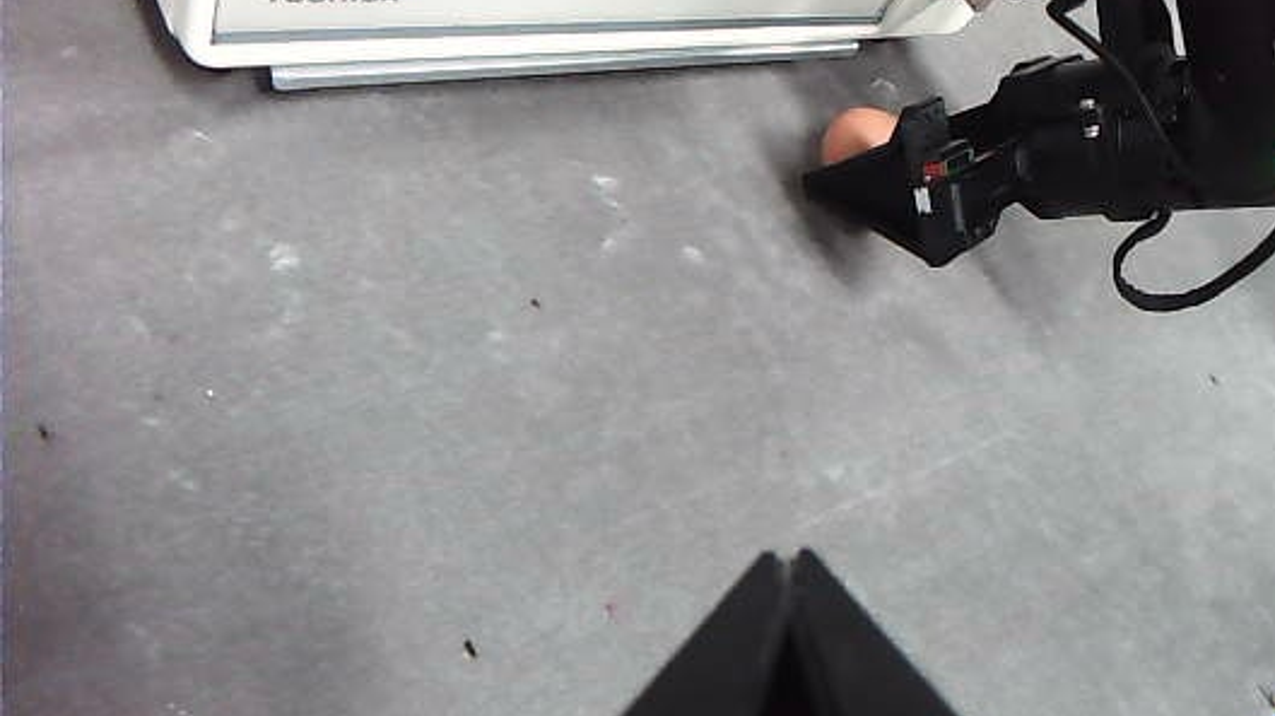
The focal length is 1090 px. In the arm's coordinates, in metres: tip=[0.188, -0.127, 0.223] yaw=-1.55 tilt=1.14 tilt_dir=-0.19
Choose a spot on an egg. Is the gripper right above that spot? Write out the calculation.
Egg: pixel (854, 136)
Spot straight below the gripper: below the image
Offset right in the image ≈ 0.105 m
Offset up in the image ≈ 0.320 m
Image right, in the arm's axes = (cos(yaw), sin(yaw)) = (cos(-1.55), sin(-1.55)) = (0.021, -1.000)
Image up, in the arm's axes = (-sin(yaw), cos(yaw)) = (1.000, 0.021)
Move = offset right × image right + offset up × image up = 0.105 × (0.021, -1.000) + 0.320 × (1.000, 0.021) = (0.322, -0.098) m
Goal = tip + move = (0.188, -0.127) + (0.322, -0.098) = (0.510, -0.225) m
Distance to move = √(0.322² + (-0.098)²) = 0.337 m
Lined up (within 0.02 m)? 0.337 ≥ 0.02, so no
